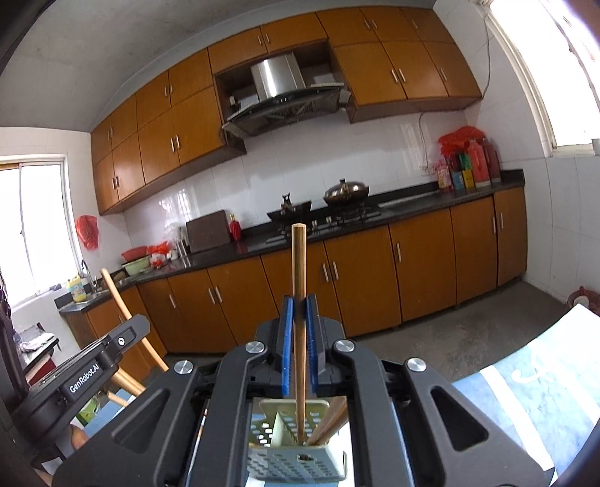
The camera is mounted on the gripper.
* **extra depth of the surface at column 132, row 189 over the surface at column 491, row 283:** 1.3 ft
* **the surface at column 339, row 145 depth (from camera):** 5.6 ft
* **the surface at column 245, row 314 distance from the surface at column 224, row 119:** 4.5 ft
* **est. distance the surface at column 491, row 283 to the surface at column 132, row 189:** 9.6 ft
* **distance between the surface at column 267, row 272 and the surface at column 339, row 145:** 3.7 ft
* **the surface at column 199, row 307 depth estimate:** 4.8 ft
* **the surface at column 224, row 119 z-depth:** 4.7 ft
